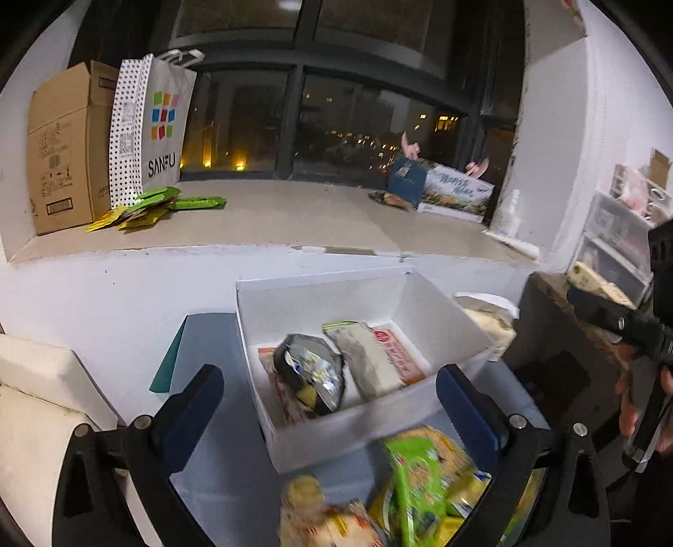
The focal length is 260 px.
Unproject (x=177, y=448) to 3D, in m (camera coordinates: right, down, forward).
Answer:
(-0.049, 0.050, 0.060)

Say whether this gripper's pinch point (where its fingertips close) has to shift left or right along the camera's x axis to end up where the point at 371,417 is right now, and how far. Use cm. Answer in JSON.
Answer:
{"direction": "right", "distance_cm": 3.5}

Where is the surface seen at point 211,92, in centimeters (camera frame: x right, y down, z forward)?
(-39.8, -65.7, 59.7)

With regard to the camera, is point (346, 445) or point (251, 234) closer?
point (346, 445)

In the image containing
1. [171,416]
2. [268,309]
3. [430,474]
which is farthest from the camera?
[268,309]

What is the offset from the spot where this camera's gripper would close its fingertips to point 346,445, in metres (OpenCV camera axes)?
(0.016, 0.128, 0.107)

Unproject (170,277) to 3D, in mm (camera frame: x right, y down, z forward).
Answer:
(-263, -22, 366)

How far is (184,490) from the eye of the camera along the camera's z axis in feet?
0.587

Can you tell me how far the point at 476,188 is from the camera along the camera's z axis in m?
0.729

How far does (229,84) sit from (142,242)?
65.4 centimetres

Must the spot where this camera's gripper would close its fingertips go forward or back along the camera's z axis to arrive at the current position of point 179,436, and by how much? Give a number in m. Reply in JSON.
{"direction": "back", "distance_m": 0.067}

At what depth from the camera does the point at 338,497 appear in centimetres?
21.1

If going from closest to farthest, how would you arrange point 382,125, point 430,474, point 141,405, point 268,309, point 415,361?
point 430,474 → point 268,309 → point 415,361 → point 141,405 → point 382,125

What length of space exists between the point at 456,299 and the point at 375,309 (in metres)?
0.141

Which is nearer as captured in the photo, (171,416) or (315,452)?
(171,416)

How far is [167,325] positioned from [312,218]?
362mm

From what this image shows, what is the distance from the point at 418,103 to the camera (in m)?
0.754

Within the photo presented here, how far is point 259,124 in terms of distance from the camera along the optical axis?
712 millimetres

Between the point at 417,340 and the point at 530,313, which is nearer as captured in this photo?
the point at 417,340

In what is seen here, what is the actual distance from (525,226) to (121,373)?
48.70 inches

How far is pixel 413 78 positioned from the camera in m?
0.660

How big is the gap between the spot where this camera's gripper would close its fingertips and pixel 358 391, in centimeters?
23.4

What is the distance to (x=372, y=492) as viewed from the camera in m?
0.219

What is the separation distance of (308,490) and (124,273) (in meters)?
0.422

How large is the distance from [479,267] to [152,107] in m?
0.880

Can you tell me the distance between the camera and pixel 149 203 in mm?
362

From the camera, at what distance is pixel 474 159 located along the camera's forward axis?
2.811 ft
